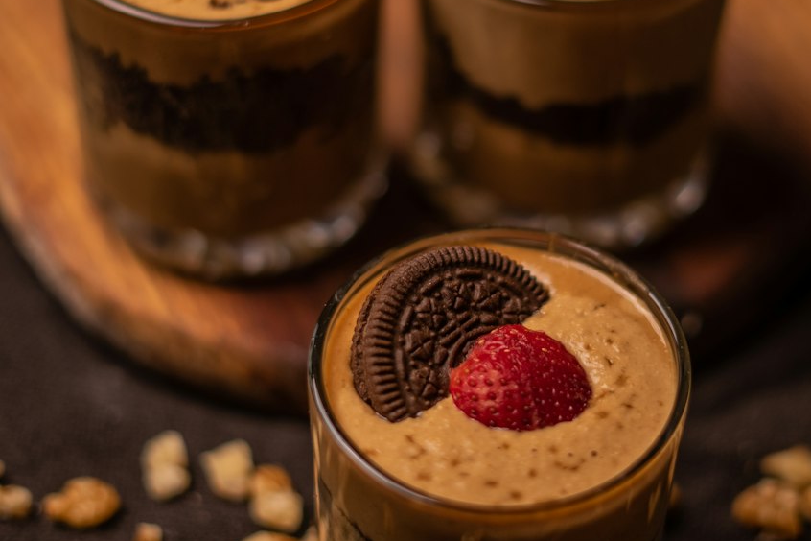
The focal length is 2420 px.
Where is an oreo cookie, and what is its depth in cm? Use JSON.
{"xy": [434, 322], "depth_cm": 49.5}
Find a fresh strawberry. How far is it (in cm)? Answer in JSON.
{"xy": [519, 380], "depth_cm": 48.2}
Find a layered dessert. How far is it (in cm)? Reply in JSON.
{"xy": [493, 465], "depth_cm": 47.8}
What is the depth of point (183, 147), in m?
0.57
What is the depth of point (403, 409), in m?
0.49
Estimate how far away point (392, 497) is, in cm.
47.2
